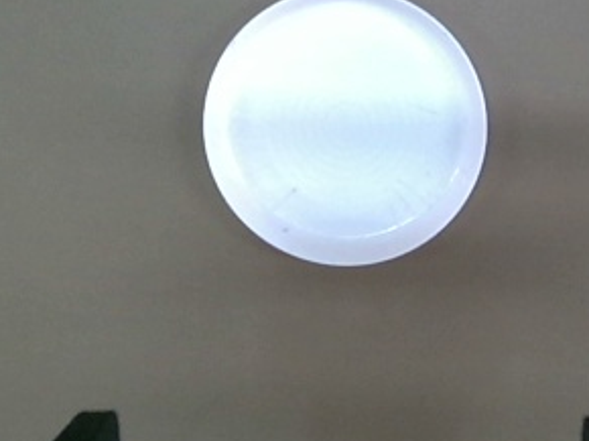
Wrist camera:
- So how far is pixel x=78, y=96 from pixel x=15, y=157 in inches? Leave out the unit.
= 2.4
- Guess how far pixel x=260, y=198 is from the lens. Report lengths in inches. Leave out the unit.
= 21.4
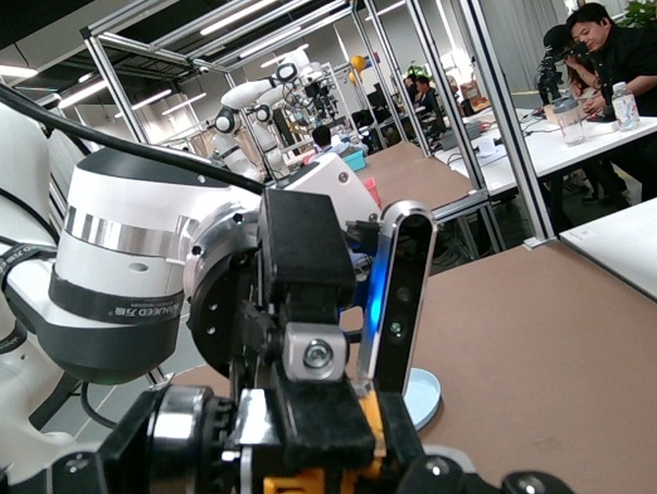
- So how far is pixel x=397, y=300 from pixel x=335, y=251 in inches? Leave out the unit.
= 1.6
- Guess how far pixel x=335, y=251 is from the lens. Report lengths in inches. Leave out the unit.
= 6.4
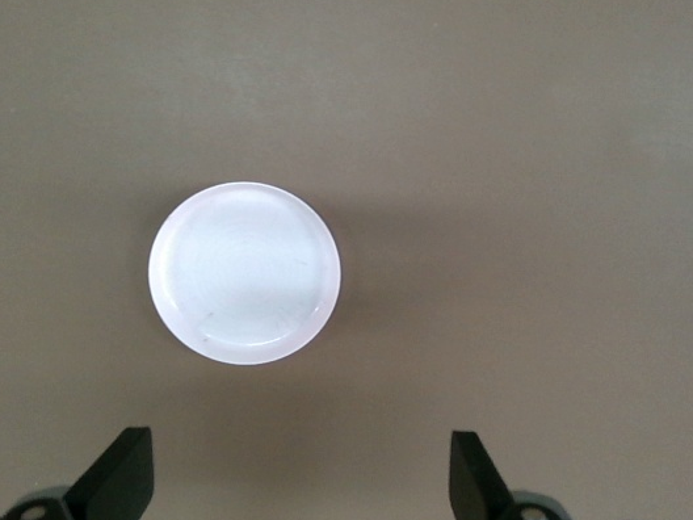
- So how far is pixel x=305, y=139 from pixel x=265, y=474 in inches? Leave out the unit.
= 14.4
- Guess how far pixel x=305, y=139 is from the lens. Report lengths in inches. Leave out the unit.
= 19.3
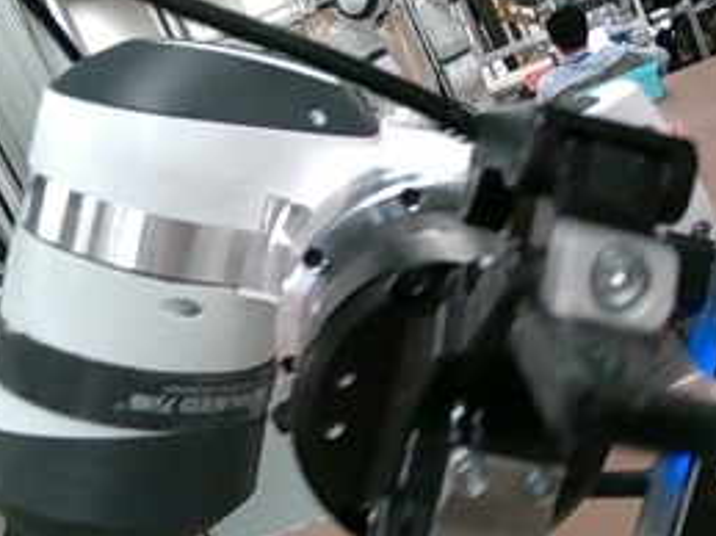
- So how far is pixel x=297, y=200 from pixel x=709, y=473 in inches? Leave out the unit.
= 5.7
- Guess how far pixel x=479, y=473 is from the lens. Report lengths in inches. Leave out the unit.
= 6.7
